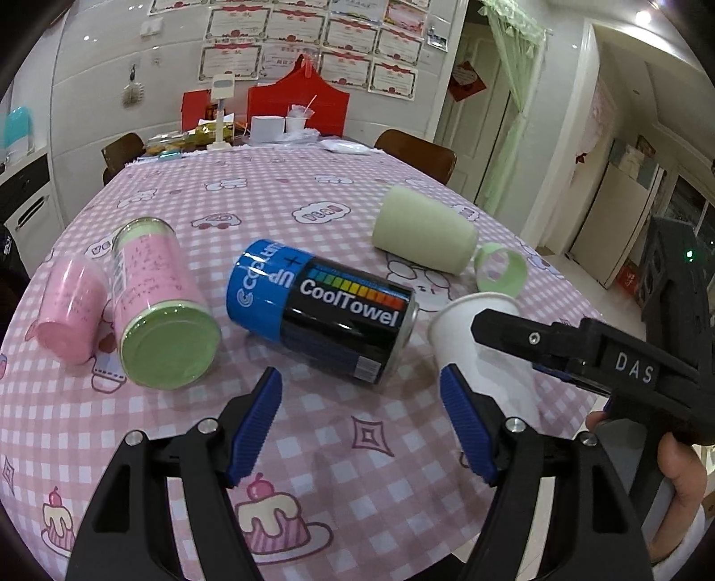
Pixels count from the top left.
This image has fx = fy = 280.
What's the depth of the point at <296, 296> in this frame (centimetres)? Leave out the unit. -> 15.1
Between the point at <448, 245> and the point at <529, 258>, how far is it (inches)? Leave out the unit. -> 9.8
